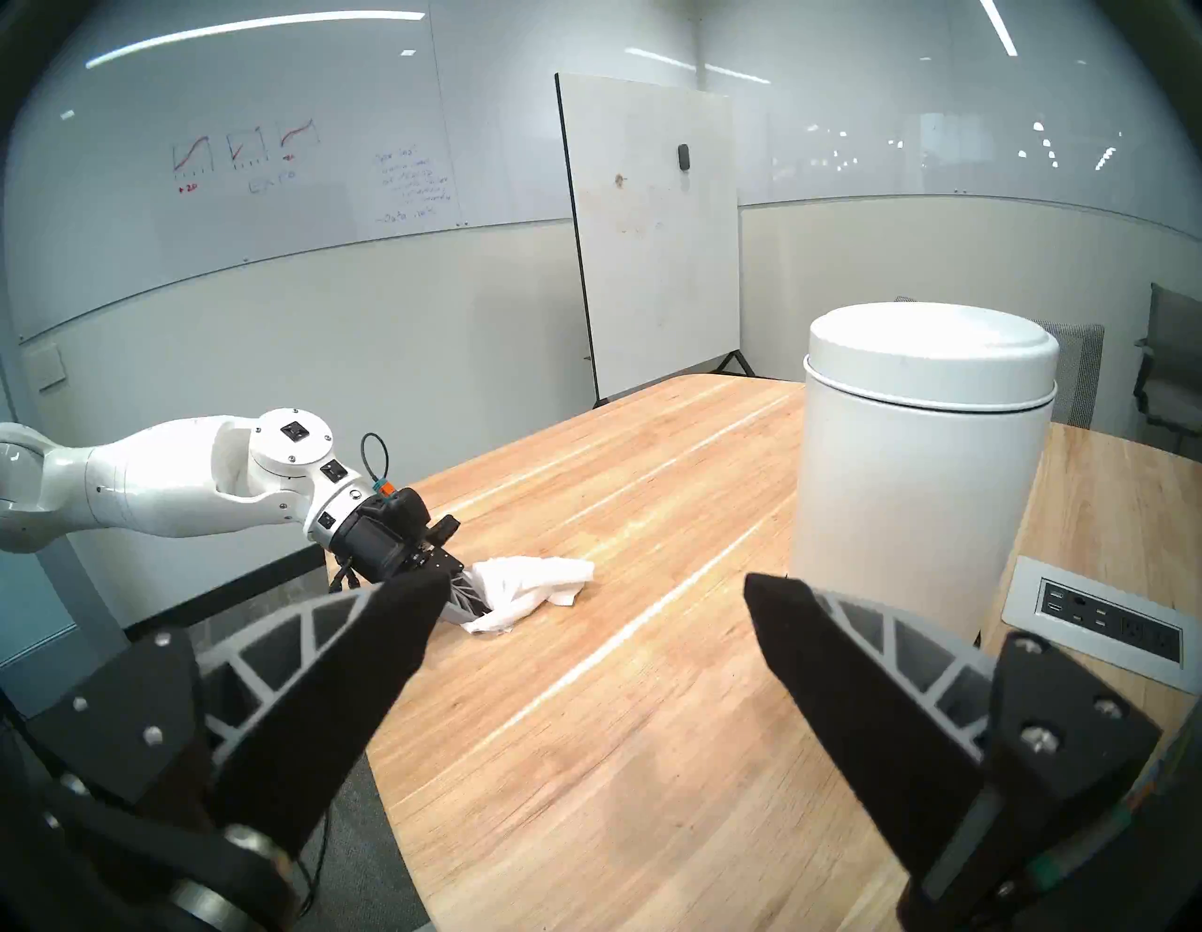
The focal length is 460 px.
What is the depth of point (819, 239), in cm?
245.7
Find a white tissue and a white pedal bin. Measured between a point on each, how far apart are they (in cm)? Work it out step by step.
White tissue: pixel (515, 584), depth ≈ 45.8 cm
White pedal bin: pixel (928, 399), depth ≈ 23.6 cm
Offset in the image plane ≈ 31.2 cm
Depth offset = 45.8 − 23.6 = 22.2 cm
Distance = √(offset in the image plane² + depth offset²) = √(31.2² + 22.2²) = 38.3 cm
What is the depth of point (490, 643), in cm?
42.9
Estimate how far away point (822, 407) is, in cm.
29.9
